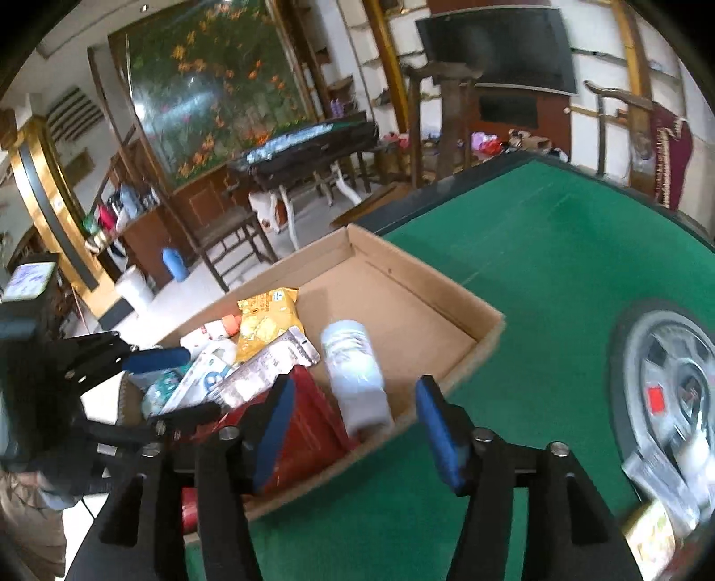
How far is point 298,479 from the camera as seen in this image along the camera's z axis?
0.456ft

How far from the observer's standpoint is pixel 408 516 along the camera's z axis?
0.122 metres

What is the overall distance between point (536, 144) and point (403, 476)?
2163 millimetres

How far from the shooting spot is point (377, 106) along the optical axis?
2.354 metres

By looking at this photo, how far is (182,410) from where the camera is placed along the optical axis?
14.8cm

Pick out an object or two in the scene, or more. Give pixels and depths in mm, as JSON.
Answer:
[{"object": "white bottle", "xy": [355, 371], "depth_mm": 163}, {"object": "green table", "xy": [558, 277], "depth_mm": 215}]

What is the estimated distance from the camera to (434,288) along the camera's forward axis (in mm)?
211

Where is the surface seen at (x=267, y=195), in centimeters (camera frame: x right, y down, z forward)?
(-71.2, -93.6, 204.8)

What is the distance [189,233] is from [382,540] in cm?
155.1

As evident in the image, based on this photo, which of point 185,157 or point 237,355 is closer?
point 237,355

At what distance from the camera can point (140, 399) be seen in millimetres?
208

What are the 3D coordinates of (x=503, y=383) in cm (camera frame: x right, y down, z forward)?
(10.4, 5.2, 16.6)

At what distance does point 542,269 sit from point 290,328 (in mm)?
250

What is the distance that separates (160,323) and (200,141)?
1808 mm

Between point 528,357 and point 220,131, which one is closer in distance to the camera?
point 528,357

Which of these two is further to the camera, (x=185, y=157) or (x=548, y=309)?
(x=185, y=157)

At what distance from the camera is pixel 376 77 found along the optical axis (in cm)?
211.4

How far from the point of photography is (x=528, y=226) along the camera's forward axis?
0.282m
